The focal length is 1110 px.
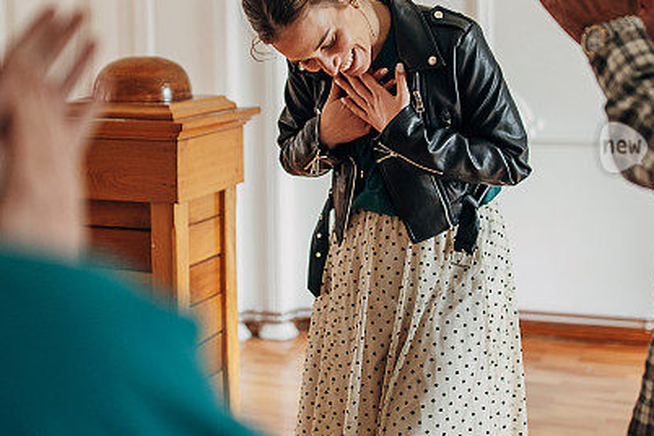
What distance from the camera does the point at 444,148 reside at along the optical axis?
249 centimetres

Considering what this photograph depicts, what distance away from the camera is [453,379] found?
8.36 ft

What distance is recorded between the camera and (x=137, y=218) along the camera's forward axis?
2.83 m

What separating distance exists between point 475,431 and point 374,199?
0.58 metres

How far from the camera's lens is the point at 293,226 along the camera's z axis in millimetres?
5446

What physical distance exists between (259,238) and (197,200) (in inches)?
99.1

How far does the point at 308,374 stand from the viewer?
276 cm

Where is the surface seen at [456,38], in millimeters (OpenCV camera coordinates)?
(299, -415, 2558)

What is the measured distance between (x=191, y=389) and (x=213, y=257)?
101 inches

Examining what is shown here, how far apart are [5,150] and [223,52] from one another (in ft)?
15.2

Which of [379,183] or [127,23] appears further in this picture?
[127,23]

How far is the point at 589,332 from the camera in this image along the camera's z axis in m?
5.34

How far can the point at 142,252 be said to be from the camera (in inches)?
112

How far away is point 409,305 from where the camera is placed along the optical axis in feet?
8.43

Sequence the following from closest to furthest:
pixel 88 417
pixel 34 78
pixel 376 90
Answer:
pixel 88 417 → pixel 34 78 → pixel 376 90

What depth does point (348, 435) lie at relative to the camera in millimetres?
2639

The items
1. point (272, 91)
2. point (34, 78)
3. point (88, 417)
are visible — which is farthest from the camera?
point (272, 91)

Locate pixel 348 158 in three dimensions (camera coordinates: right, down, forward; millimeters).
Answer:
(52, -141, 2636)

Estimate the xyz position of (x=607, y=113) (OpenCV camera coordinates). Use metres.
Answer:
(0.38, -0.14, 1.52)

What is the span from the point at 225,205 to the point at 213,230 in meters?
0.08

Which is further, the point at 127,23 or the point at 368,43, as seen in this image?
the point at 127,23

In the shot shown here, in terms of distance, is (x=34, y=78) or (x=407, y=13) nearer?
(x=34, y=78)

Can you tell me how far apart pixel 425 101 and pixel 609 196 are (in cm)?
285
